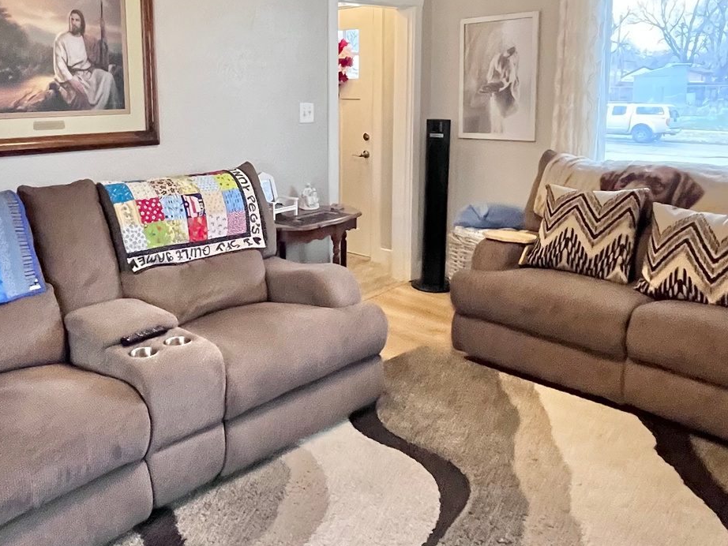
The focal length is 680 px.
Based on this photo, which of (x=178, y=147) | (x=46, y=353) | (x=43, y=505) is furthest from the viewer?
(x=178, y=147)

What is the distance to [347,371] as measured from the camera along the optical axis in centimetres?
285

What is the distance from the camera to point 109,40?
9.73 ft

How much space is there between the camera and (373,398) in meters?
2.99

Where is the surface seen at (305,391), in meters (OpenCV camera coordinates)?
(-0.25, 0.44, 2.68)

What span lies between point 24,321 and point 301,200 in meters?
1.99

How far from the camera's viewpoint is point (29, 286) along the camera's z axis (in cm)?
236

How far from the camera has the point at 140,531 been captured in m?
2.19

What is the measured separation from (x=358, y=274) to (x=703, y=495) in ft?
9.32

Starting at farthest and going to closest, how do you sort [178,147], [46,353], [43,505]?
1. [178,147]
2. [46,353]
3. [43,505]

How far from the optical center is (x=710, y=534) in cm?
237

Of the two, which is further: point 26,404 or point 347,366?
point 347,366

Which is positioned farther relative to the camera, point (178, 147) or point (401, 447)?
point (178, 147)

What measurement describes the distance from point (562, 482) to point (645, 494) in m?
0.26

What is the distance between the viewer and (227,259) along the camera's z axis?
297 centimetres

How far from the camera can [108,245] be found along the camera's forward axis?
2648 mm

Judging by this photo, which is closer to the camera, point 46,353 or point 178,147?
point 46,353

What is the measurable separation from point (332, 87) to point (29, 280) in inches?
94.9

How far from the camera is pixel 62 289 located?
2.48m

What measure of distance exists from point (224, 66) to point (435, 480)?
7.62 ft

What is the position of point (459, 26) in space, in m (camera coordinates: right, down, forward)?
(0.64, -1.72, 4.59)

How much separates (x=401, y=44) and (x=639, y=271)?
7.75 ft

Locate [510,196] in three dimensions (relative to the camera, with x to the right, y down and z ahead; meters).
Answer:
(0.94, -0.54, 4.63)
